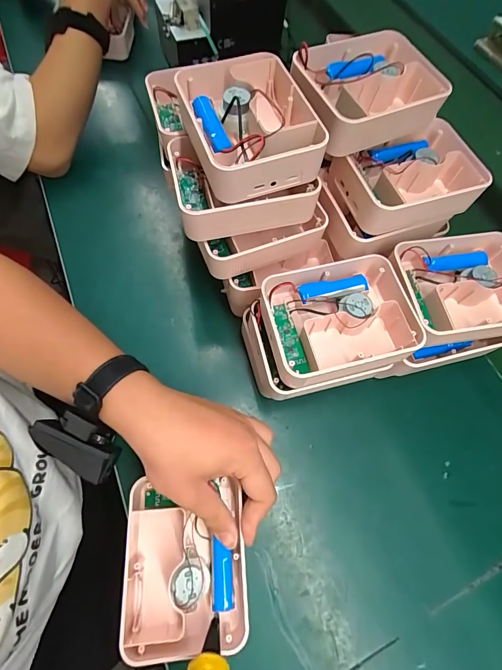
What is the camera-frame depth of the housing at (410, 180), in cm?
35.3
